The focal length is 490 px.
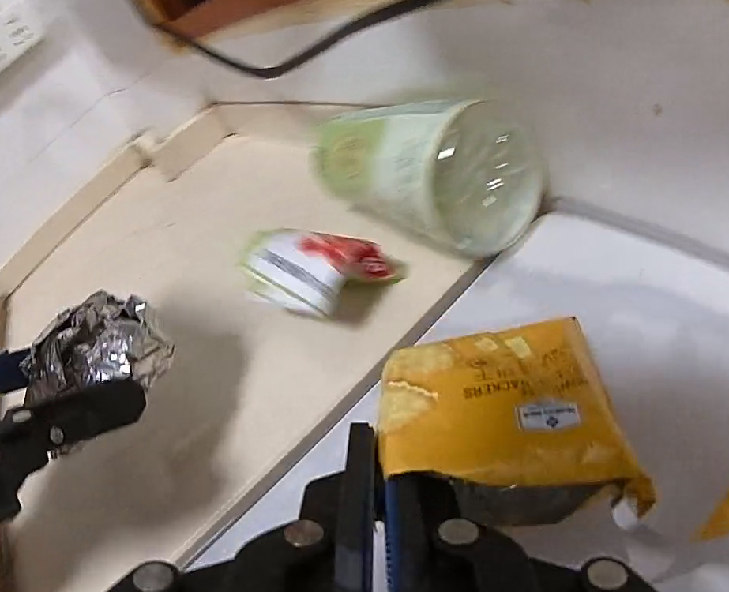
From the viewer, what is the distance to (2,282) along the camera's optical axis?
0.525 metres

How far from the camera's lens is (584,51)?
0.145m

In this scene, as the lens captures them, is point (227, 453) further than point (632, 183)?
Yes

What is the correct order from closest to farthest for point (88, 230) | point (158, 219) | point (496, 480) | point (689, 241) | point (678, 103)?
point (496, 480) → point (678, 103) → point (689, 241) → point (158, 219) → point (88, 230)

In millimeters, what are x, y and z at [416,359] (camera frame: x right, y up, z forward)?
(13, -16, 120)

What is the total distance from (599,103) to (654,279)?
7.1cm

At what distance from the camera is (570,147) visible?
184mm

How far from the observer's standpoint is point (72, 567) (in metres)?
0.181

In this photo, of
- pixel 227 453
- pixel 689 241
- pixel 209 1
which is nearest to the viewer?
pixel 689 241

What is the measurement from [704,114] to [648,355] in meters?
0.085

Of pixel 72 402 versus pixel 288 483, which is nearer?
pixel 72 402

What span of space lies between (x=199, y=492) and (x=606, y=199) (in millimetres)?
214

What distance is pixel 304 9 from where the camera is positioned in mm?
246

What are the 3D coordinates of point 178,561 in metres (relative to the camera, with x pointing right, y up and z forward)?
(-0.076, -0.107, 0.165)

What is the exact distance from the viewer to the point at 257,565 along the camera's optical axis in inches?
2.70

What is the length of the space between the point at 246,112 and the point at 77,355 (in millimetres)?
324

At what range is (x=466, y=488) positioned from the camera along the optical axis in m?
0.090

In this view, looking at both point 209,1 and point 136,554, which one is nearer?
point 136,554

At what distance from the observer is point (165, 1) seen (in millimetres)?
387

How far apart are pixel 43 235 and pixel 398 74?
1.789ft

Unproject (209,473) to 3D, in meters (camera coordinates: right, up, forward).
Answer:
(-0.067, -0.075, 0.190)

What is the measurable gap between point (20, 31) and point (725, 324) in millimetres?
705

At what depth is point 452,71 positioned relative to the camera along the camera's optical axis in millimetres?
205
